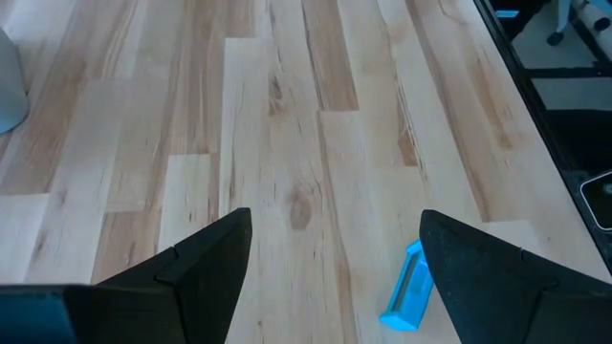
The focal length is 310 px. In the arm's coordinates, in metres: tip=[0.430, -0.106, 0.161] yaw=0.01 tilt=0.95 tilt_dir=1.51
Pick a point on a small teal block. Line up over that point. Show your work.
Small teal block: at (403, 316)
Going straight down, the gripper lands at: (303, 308)
Offset right in the picture ≈ 0.060 m
Offset up in the picture ≈ -0.011 m
Picture right, in the arm's axes = (cos(yaw), sin(yaw)) = (cos(0.01), sin(0.01)) = (1.000, 0.010)
Picture up, in the arm's axes = (-sin(yaw), cos(yaw)) = (-0.010, 1.000)
Move = offset right * picture right + offset up * picture up = 0.060 * (1.000, 0.010) + (-0.011) * (-0.010, 1.000) = (0.060, -0.010) m
Goal = tip + move = (0.430, -0.106) + (0.060, -0.010) = (0.490, -0.116) m
Length of the move = sqrt(0.060^2 + (-0.010)^2) = 0.061 m
Lined up before moving (within 0.02 m)? 0.061 >= 0.02, so no
